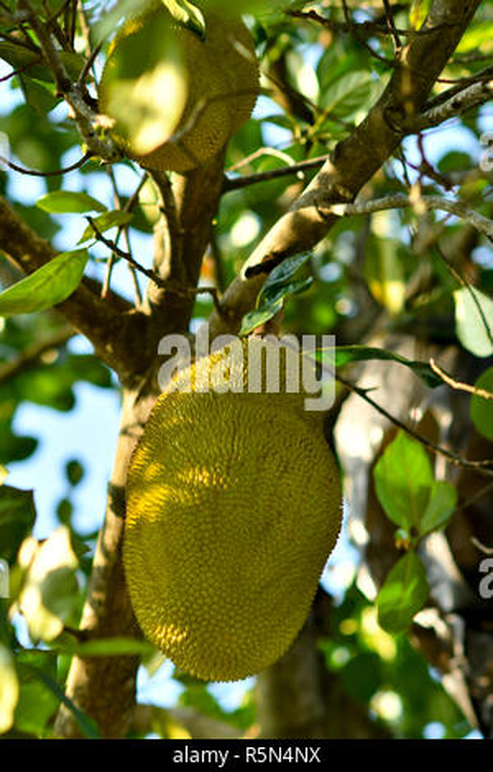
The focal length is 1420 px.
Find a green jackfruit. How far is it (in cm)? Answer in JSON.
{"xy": [229, 523], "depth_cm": 170.0}
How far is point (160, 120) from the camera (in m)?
1.649
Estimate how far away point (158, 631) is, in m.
1.735
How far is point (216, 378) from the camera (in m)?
1.793
